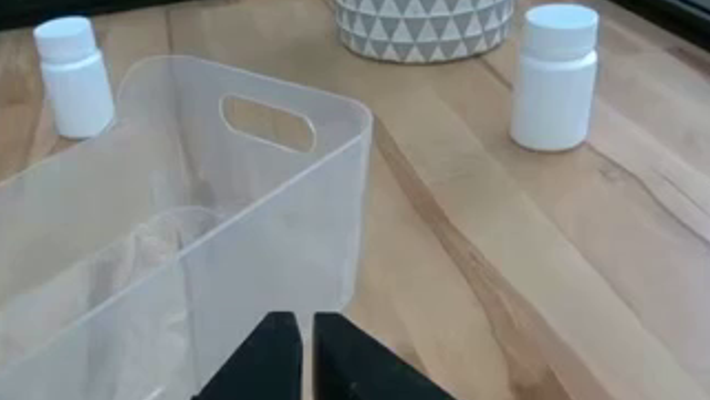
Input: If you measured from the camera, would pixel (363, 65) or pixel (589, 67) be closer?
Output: pixel (589, 67)
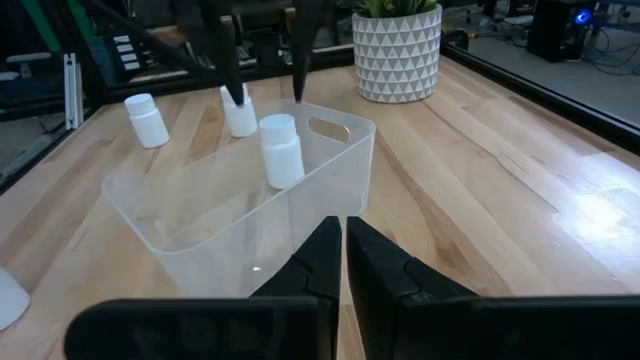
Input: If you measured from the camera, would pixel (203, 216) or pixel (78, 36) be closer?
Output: pixel (203, 216)
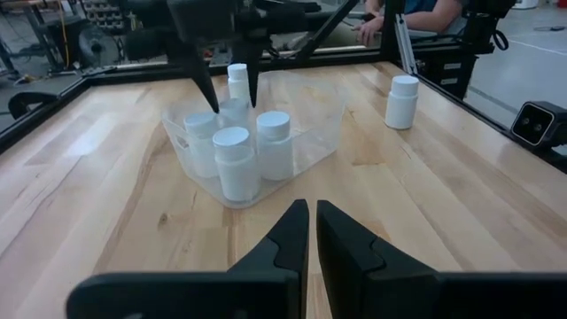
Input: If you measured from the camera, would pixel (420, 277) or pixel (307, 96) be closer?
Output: pixel (420, 277)
